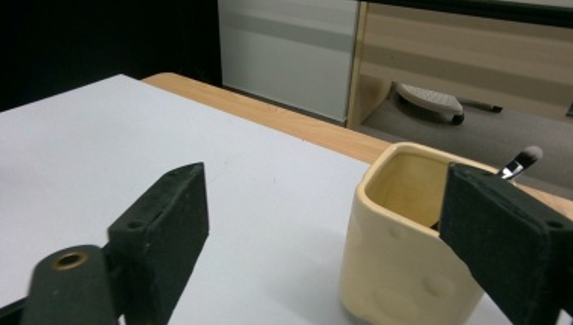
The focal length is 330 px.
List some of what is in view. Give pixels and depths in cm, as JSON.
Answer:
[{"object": "cream cup", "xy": [407, 245], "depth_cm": 16.8}]

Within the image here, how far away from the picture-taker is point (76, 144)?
0.423 meters

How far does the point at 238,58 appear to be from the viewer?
1811 mm

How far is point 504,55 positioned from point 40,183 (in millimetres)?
1332

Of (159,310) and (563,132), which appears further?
(563,132)

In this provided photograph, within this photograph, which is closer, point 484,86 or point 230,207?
point 230,207

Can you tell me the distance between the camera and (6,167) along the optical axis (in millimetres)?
382

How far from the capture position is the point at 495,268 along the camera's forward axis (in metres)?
0.075

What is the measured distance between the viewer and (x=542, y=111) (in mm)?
1135

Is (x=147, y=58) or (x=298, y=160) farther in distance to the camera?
(x=147, y=58)

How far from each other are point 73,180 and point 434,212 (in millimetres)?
363

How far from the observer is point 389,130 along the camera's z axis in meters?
1.703

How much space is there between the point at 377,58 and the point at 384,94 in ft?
1.856

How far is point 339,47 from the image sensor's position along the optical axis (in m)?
1.433

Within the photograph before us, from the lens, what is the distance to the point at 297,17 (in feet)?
4.861

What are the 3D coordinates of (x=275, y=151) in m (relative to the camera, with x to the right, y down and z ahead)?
(-0.013, -0.013, 0.412)

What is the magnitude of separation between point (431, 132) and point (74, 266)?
1.829m

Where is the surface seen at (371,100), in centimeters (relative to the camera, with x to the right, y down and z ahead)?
(45.4, -33.1, 174.1)
